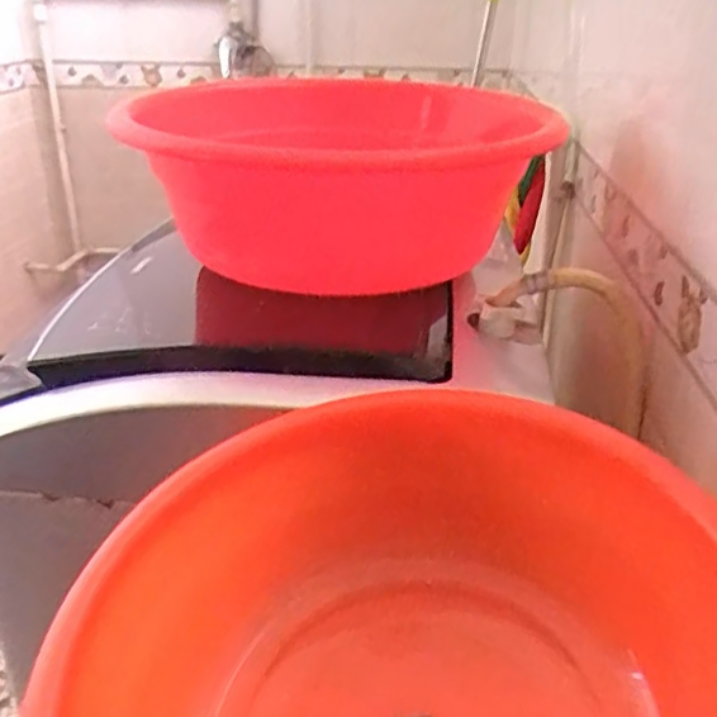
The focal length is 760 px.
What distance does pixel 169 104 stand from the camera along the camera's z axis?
68.9 cm

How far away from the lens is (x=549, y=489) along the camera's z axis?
511 mm

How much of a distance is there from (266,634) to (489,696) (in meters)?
0.156

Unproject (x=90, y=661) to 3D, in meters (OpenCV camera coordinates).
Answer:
(-0.173, 0.195, 0.489)

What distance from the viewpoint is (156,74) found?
2.049 metres

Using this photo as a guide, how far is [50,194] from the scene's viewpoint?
2.123 meters

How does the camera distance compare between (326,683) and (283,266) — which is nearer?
(326,683)

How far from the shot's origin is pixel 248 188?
0.611 metres

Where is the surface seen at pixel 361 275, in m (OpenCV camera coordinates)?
(0.003, -0.071, 0.650)

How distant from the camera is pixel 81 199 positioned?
7.055 ft

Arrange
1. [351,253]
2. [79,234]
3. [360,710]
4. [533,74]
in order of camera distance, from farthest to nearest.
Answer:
[79,234]
[533,74]
[351,253]
[360,710]

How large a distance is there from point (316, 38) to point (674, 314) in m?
1.617

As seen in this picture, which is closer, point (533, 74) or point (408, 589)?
point (408, 589)

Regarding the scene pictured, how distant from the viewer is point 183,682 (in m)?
0.499

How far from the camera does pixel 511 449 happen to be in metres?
0.525

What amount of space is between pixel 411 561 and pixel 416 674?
0.077 metres

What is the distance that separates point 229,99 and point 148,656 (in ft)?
1.807

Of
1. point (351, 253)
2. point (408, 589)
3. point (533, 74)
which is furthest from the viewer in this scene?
point (533, 74)

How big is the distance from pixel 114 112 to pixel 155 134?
0.233 ft

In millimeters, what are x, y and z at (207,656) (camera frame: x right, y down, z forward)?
(-102, 202, 512)

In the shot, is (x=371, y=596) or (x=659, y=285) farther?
(x=659, y=285)

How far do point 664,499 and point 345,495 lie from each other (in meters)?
0.224

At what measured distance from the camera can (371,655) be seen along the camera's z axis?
20.50 inches
